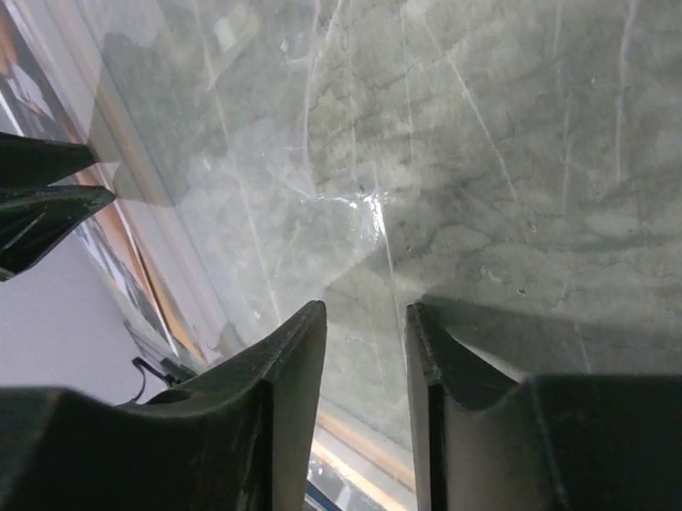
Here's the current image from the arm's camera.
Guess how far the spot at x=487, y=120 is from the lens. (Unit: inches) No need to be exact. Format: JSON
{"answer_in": 4}
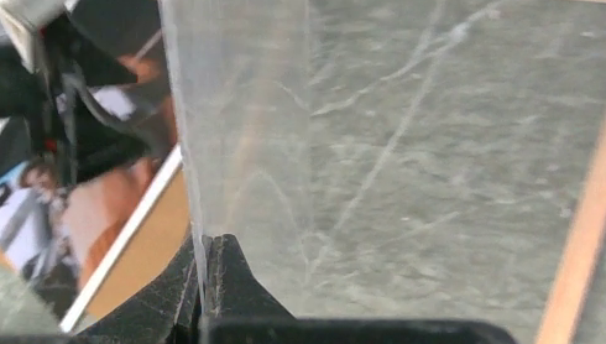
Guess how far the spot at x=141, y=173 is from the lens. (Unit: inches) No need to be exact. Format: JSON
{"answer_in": 24}
